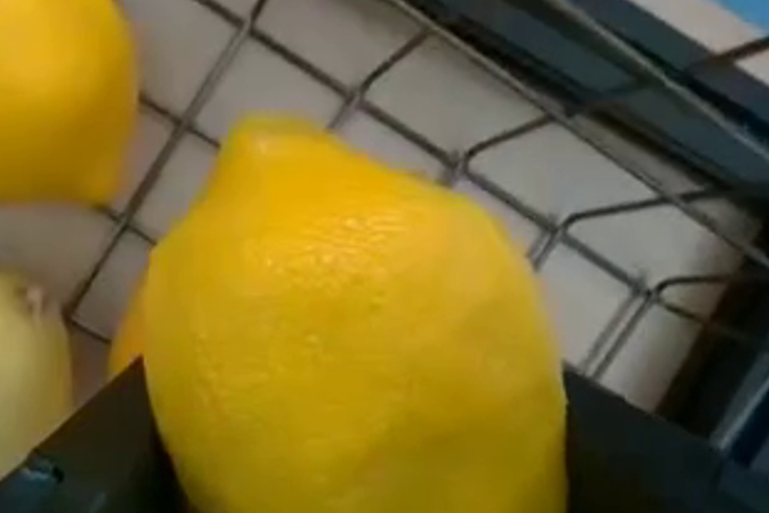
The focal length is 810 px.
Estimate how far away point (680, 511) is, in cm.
6.5
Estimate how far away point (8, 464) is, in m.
0.14
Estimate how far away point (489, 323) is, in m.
0.08
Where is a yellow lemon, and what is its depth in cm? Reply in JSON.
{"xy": [353, 313], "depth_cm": 7.8}
